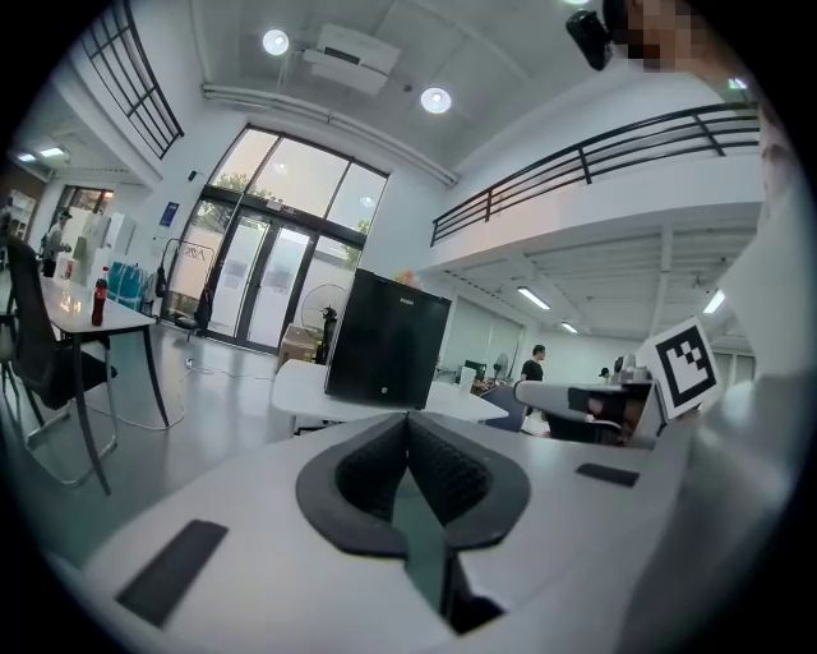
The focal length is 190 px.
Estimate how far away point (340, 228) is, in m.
3.590
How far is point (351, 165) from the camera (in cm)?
364.4
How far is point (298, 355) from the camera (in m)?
2.704
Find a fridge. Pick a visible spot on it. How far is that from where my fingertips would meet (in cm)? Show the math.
Where the fingertips would meet: at (420, 409), depth ~ 11.0 cm
Fridge: at (382, 348), depth ~ 72.7 cm
Ahead = object depth - fingertip depth = 72.7 - 11.0 = 61.7 cm
Right of the fingertips ~ -10.3 cm
Down from the fingertips ~ 5.0 cm
Total distance = sqrt(ahead**2 + right**2 + down**2) = sqrt(61.7**2 + (-10.3)**2 + 5.0**2) = 62.8 cm
